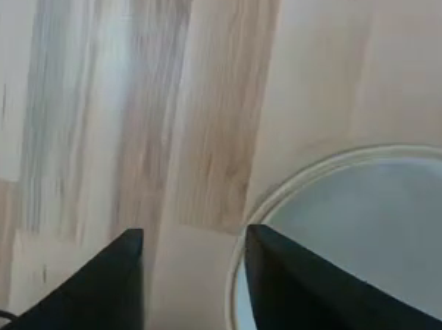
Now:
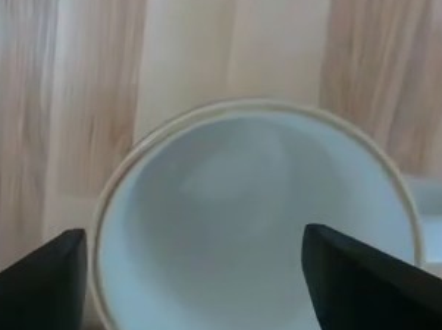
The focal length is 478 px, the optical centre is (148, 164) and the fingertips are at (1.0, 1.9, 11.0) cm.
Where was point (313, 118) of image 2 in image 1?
out of view
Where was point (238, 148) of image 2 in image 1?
[381, 196]
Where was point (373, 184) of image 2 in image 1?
out of view
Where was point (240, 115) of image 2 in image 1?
[390, 160]
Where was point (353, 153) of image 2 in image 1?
out of view
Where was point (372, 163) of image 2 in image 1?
out of view
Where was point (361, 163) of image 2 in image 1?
out of view
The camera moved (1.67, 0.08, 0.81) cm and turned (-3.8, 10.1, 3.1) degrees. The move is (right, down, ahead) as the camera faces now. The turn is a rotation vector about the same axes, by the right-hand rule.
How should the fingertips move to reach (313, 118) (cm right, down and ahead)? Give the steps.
Match in image 1: out of view, so can't triangulate
Depth ≈ 12.7 cm
Right of the camera = (x − centre x) × depth / focal length = (313 − 148) × 12.7 / 478 = 4.4 cm
Down from the camera = (y − centre y) × depth / focal length = (118 − 164) × 12.7 / 478 = -1.2 cm
From the fingertips = (right, down, depth) − fingertips = (4.4, -1.2, 12.7) − (1.0, 1.9, 11.0) = (3.4, -3.1, 1.7) cm
Between the fingers? no
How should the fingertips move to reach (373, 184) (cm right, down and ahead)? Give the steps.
Match in image 1: out of view, so can't triangulate
Depth ≈ 13.5 cm
Right of the camera = (x − centre x) × depth / focal length = (373 − 148) × 13.5 / 478 = 6.4 cm
Down from the camera = (y − centre y) × depth / focal length = (184 − 164) × 13.5 / 478 = 0.6 cm
From the fingertips = (right, down, depth) − fingertips = (6.4, 0.6, 13.5) − (1.0, 1.9, 11.0) = (5.4, -1.3, 2.5) cm
Between the fingers? no
